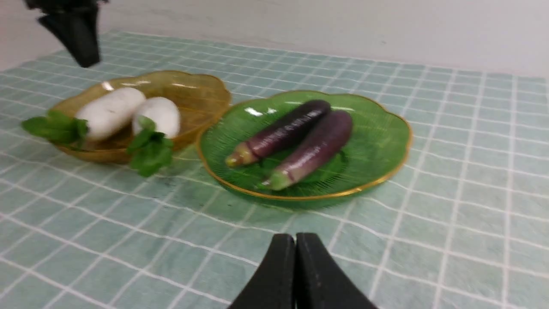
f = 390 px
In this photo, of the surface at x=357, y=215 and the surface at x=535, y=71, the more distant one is the surface at x=535, y=71.
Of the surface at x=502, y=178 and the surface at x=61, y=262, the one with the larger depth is the surface at x=502, y=178.
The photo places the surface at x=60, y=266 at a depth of thirty-six centimetres.
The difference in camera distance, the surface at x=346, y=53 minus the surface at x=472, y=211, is forty-one centimetres.
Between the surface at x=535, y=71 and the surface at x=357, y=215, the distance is forty-nine centimetres.
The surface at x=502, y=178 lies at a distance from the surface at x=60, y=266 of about forty-six centimetres.
